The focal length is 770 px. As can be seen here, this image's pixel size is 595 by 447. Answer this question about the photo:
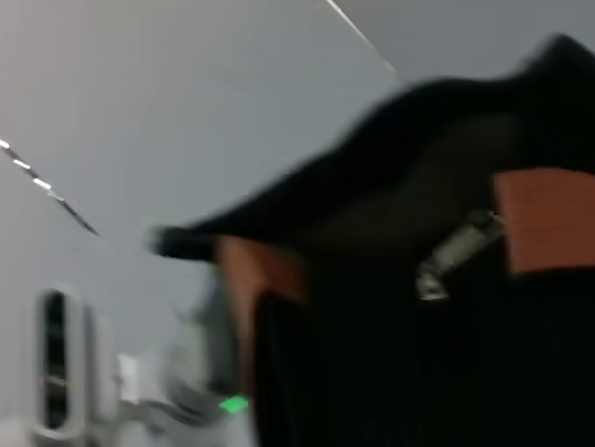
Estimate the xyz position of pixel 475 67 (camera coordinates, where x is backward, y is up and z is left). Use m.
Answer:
(-0.889, 0.180, -0.205)

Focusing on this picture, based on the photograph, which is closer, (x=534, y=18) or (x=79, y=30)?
(x=534, y=18)

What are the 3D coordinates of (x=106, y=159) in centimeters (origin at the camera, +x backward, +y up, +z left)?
(-92.8, 7.5, 22.3)

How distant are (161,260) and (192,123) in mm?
171

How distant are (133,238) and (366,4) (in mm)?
400

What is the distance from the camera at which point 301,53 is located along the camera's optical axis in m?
0.999

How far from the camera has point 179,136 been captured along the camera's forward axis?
0.951m

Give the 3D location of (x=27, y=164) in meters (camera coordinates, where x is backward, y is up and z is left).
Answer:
(-0.907, 0.067, 0.306)

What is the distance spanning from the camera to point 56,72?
928 mm

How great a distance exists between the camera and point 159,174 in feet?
3.082

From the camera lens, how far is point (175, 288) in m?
0.928

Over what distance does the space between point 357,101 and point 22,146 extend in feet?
1.343

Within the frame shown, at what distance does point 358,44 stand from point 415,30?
0.367 ft

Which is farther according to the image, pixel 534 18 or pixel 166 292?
pixel 166 292

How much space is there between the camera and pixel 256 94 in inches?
38.57

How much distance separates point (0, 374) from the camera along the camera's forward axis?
0.873 meters

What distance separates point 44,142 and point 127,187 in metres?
0.104

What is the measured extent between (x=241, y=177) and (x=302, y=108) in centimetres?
12.1

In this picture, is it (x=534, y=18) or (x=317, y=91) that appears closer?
(x=534, y=18)

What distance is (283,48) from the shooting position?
995mm

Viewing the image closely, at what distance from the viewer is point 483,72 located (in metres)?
0.887
